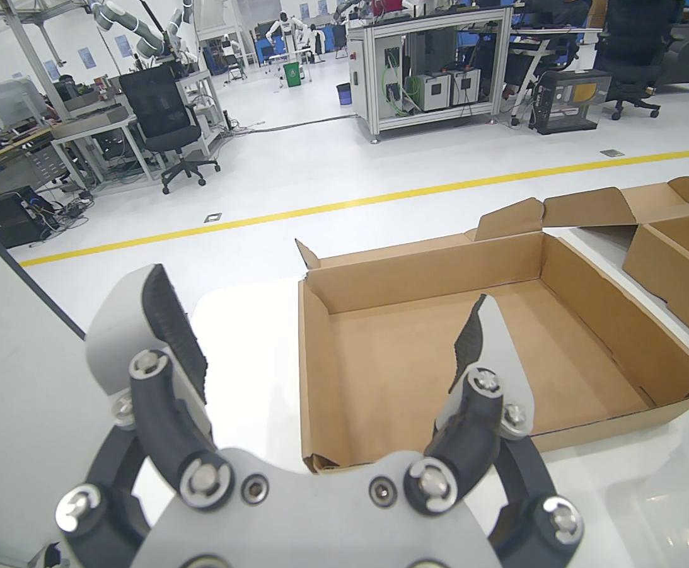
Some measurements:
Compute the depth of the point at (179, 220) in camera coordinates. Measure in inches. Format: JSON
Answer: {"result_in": 89.5}
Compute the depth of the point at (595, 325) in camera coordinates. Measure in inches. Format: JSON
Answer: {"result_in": 13.4}
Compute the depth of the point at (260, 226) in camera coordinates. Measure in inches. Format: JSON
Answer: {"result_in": 80.4}
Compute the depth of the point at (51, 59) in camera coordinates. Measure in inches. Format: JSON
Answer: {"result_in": 125.0}
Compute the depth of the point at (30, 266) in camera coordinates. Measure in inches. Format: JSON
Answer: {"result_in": 80.7}
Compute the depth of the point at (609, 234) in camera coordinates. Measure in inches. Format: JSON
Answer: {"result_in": 18.4}
